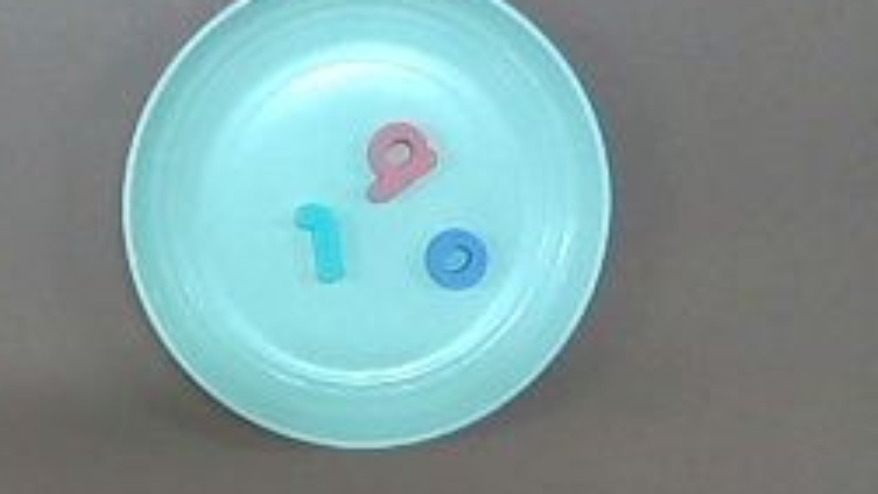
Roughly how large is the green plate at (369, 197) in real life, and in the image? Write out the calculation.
Real size ≈ 19.7 cm
Opposite edges: (195, 378), (542, 31)
Size in pixels = √((542 − 195)² + (378 − 31)²) = 491 px
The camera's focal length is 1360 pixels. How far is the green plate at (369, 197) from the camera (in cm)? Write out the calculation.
Distance from the camera = focal length × real size / size in pixels = 1360 × 19.7 / 491 = 54.6 cm
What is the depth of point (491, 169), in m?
0.565
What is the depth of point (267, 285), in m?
0.570
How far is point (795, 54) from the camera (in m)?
0.568
